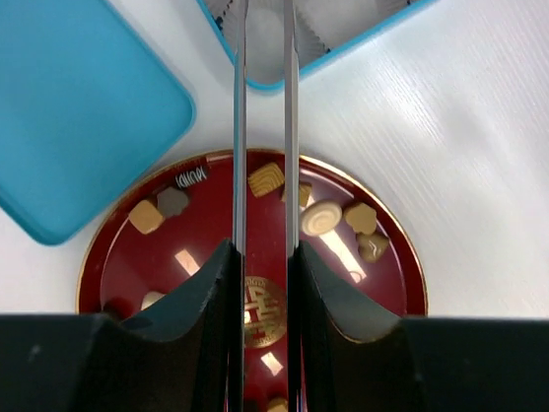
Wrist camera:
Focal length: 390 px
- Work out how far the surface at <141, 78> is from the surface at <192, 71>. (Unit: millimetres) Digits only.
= 42
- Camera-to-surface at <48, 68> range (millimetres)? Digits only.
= 313
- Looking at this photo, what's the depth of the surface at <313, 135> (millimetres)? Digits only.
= 323
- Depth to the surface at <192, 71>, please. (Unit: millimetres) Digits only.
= 313
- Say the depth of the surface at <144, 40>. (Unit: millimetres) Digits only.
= 308
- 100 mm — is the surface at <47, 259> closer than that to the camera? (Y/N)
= N
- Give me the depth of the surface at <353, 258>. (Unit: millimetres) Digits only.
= 340
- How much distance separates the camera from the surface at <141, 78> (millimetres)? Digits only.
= 314
